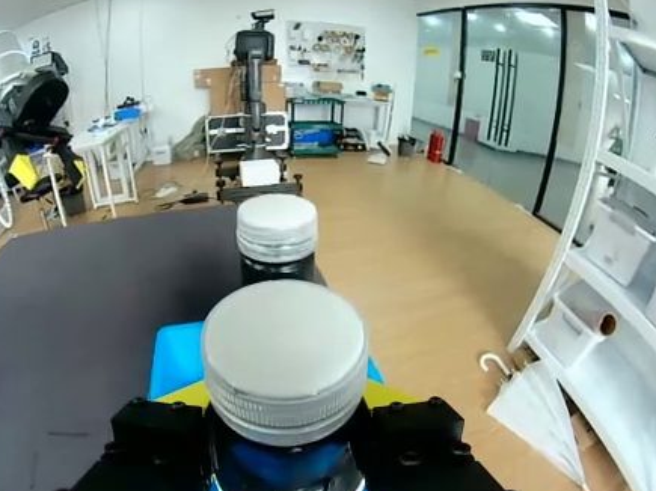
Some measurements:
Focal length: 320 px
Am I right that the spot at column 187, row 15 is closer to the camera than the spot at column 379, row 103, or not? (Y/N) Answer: Y
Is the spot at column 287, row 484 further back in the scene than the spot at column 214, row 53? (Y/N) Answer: N
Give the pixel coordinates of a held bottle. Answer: column 284, row 356
